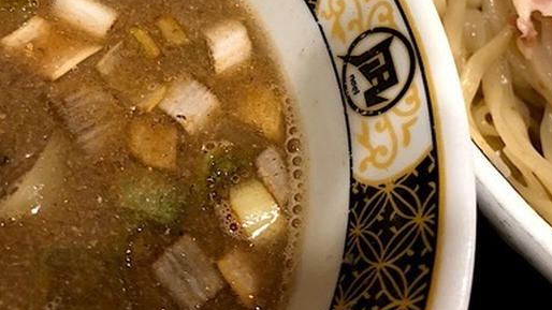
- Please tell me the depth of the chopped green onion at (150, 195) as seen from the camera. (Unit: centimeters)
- approximately 26.8 centimeters
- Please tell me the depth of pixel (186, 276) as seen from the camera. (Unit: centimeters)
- approximately 26.0 centimeters
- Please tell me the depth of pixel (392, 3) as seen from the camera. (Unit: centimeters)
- approximately 26.4 centimeters
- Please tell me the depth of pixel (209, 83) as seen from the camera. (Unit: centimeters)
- approximately 28.5 centimeters
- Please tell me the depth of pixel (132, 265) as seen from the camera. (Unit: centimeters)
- approximately 26.0 centimeters
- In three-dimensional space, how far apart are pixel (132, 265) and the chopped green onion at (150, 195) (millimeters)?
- approximately 15 millimeters
